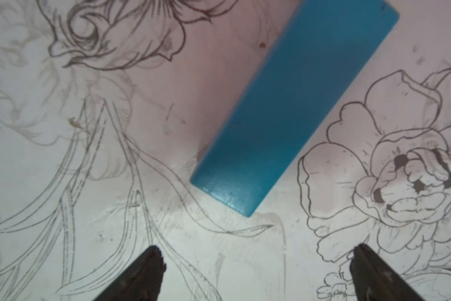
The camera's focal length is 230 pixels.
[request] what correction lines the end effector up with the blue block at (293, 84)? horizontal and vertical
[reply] Approximately 1.2 centimeters to the right and 6.4 centimeters up.
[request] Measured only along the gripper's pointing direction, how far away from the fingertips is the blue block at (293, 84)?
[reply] Something like 1.9 centimeters.
